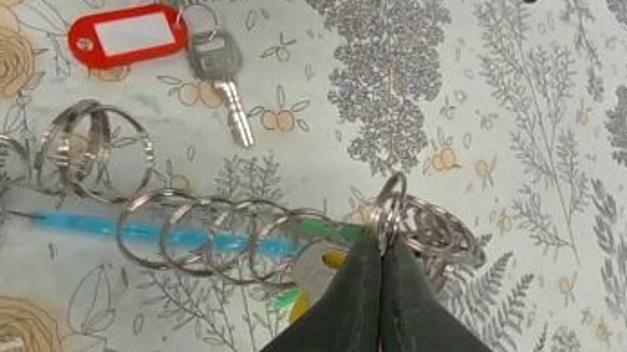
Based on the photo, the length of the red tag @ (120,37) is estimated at 4.7 centimeters.
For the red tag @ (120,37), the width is 2.1 centimeters.
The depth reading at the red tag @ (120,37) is 27.9 centimeters.
